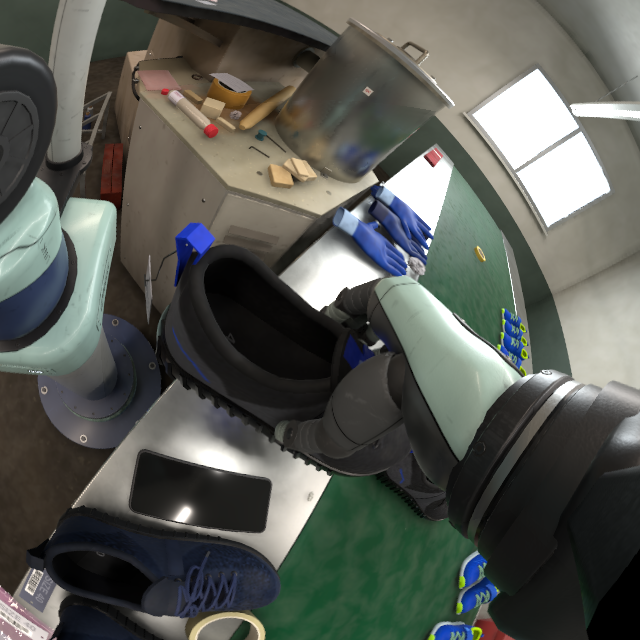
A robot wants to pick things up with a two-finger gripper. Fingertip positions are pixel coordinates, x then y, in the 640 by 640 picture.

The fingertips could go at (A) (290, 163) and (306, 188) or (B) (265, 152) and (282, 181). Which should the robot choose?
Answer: A

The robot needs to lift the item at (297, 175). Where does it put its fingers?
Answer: [[278, 161], [295, 190]]

